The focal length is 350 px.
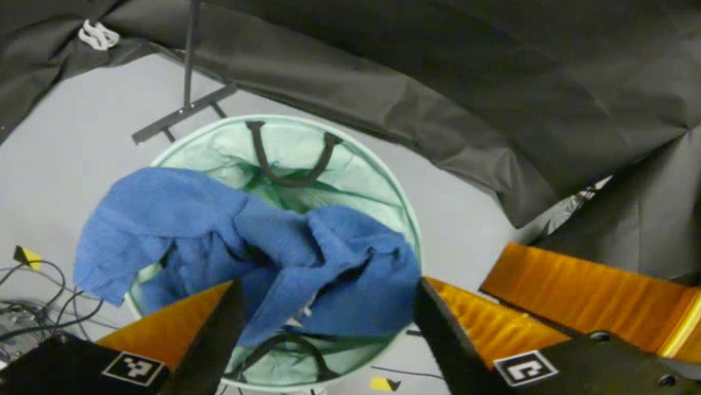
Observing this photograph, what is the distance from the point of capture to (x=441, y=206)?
3.195ft

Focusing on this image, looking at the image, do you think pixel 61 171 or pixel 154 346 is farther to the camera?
pixel 61 171

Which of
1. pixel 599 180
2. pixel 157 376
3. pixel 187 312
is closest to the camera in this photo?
pixel 157 376

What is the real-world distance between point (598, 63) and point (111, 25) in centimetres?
115.1

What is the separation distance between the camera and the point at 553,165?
0.867 meters

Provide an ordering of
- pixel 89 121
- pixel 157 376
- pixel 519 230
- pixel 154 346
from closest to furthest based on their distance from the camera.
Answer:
pixel 157 376, pixel 154 346, pixel 89 121, pixel 519 230

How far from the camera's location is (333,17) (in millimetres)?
620

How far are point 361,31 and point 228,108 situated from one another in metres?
0.421

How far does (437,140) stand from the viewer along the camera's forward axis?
90.6 centimetres

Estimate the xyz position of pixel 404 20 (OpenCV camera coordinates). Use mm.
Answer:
(116, -397, 593)

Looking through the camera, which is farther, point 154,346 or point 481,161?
point 481,161

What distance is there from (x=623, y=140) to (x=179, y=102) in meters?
1.163

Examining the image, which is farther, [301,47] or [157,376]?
[301,47]

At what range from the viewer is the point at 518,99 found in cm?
71.3

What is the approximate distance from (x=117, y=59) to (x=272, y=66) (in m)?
0.440

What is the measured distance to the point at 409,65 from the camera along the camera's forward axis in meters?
0.712

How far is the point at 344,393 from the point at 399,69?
0.853 m

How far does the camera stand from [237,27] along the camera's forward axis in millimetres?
689

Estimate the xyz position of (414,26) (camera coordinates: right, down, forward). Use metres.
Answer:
(0.136, -0.387, 0.600)

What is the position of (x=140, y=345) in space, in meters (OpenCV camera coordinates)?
(-0.072, 0.065, 0.095)

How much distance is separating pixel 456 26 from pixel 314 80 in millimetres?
388

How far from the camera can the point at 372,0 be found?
0.558 metres

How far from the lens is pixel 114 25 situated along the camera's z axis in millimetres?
592
